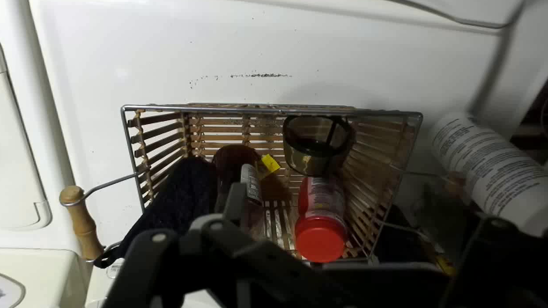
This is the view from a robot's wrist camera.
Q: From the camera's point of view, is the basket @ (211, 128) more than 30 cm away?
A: Yep.
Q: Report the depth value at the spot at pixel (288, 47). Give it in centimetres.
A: Its depth is about 41.2 cm.
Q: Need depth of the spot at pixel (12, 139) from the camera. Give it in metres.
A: Looks like 0.426 m.
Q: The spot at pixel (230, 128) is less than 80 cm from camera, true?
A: Yep.
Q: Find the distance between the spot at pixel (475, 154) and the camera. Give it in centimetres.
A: Around 41.8 cm.
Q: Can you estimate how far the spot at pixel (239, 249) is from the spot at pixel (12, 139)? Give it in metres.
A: Just about 0.470 m.
